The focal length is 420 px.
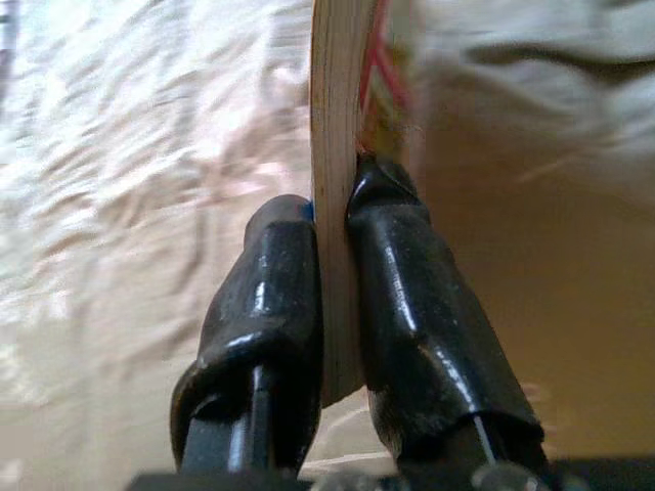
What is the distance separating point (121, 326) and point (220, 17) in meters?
0.313

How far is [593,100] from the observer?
20.3 centimetres

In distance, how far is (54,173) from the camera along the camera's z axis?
512 millimetres

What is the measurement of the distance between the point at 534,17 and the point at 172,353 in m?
0.329

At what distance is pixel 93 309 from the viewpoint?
15.20 inches

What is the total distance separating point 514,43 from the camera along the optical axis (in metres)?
0.231

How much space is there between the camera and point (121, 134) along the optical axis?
0.451m

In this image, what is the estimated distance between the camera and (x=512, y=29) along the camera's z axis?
234 mm

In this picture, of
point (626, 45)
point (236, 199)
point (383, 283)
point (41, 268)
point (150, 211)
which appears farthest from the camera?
point (41, 268)

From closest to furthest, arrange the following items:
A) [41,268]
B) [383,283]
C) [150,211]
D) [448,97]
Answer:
[383,283] < [448,97] < [150,211] < [41,268]

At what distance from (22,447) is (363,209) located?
465 mm

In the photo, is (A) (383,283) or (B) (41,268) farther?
(B) (41,268)

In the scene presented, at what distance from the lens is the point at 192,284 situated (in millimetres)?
324

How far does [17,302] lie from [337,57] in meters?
0.537

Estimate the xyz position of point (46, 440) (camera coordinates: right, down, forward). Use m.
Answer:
(-0.246, 0.179, 0.368)

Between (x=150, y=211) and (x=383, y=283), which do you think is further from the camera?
(x=150, y=211)

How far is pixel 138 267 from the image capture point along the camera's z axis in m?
0.367

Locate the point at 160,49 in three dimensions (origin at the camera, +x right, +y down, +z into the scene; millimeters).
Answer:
(-180, -213, 456)

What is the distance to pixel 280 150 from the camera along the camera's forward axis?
30.7 centimetres

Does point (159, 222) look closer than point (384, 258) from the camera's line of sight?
No

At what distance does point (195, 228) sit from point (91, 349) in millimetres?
153

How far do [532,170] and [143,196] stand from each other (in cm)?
33.5

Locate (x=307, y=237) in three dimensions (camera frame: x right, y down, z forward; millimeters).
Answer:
(-3, -1, 70)
